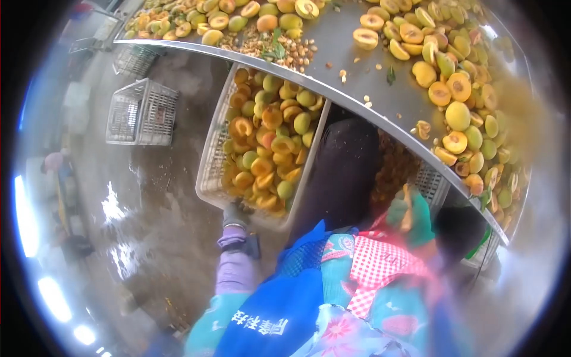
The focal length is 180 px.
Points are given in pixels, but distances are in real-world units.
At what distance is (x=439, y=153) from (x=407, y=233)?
183mm

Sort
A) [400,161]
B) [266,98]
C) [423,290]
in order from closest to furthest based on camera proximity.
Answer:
[423,290] < [266,98] < [400,161]

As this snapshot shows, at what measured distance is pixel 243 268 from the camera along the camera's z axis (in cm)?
39.5

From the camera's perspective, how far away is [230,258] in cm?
40.9

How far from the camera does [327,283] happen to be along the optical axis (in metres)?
0.205

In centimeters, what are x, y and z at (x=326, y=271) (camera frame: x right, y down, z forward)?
(4.5, 13.0, 22.4)

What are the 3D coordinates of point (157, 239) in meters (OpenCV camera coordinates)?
(-1.038, 0.481, 1.045)

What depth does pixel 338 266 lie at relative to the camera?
22.9cm

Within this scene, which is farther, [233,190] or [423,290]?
[233,190]

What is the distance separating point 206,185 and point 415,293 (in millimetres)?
686

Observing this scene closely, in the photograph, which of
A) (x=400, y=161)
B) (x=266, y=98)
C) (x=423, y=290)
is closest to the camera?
(x=423, y=290)

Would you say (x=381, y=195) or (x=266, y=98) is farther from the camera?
(x=381, y=195)

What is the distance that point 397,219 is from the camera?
321 mm

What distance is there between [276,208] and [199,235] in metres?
0.653

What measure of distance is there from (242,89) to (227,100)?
7.6 cm

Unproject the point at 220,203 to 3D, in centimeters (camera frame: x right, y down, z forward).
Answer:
(-24.9, 9.0, 58.5)

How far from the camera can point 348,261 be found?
0.770ft

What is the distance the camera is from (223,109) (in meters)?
0.567

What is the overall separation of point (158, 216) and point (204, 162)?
861mm

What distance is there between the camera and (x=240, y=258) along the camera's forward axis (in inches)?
16.41

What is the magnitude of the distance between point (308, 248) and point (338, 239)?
0.172ft

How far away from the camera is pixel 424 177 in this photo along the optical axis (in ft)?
2.028
